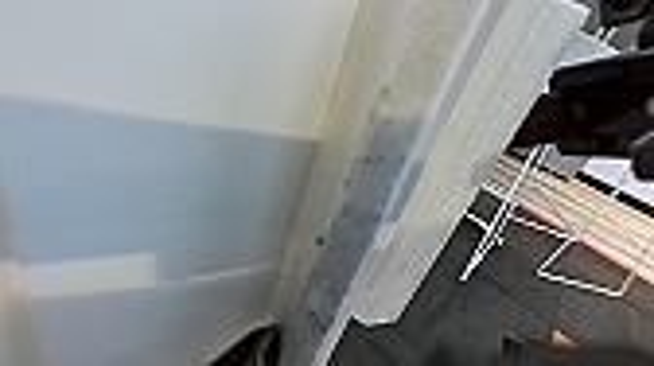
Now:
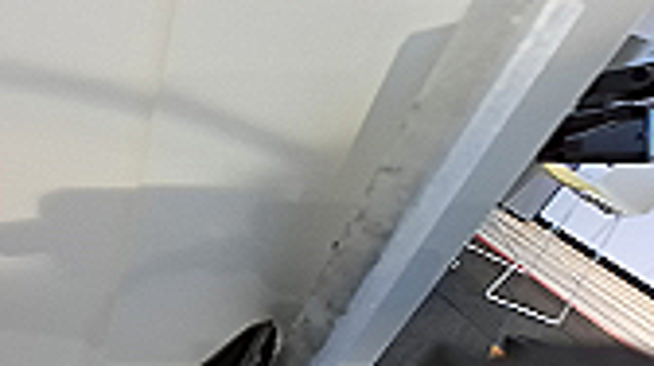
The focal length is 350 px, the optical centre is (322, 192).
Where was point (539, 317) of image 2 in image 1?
[599, 290]
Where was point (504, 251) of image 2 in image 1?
[552, 218]
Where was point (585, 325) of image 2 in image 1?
[653, 294]
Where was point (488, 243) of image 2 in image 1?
[533, 212]
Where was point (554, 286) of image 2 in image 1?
[611, 252]
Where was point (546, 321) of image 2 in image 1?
[608, 294]
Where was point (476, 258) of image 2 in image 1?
[523, 231]
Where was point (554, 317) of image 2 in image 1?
[618, 289]
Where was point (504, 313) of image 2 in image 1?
[559, 291]
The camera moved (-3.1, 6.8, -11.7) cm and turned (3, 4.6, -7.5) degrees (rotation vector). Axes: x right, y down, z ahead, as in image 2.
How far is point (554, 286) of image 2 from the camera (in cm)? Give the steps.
Same point in image 1: (611, 252)
Lens distortion: small
Without the rotation = (611, 252) rotated by (-3, -4.6, 7.5) degrees = (559, 301)
Disparity in y = 301 − 286 = 15 px
Pixels from centre = 301 − 192 = 109 px
Depth = (focal length × move down − pixels from centre × move ahead) ÷ disparity = (350 × 6.8 − 109 × (-11.7)) ÷ 15 = (2380 − (-1275.3)) ÷ 15 = 3655.3 ÷ 15 = 243.7 cm
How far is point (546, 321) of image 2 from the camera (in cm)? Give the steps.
Same point in image 1: (608, 294)
Lens distortion: small
Without the rotation = (608, 294) rotated by (-3, -4.6, 7.5) degrees = (553, 341)
Disparity in y = 341 − 321 = 20 px
Pixels from centre = 341 − 192 = 149 px
Depth = (focal length × move down − pixels from centre × move ahead) ÷ disparity = (350 × 6.8 − 149 × (-11.7)) ÷ 20 = (2380 − (-1743.3)) ÷ 20 = 4123.3 ÷ 20 = 206.2 cm
